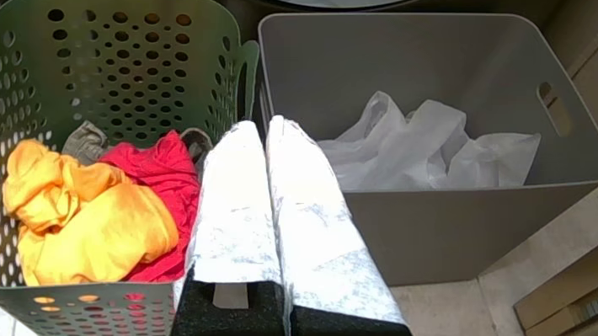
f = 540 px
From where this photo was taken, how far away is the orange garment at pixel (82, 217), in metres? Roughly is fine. 0.59 metres
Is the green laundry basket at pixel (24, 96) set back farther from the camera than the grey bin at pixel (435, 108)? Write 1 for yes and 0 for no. 0
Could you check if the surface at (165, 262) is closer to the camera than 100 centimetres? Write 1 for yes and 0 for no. 1
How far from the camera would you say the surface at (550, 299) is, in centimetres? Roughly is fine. 77 centimetres
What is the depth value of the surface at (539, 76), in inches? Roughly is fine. 29 inches
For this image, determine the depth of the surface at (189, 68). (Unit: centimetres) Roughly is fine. 72 centimetres
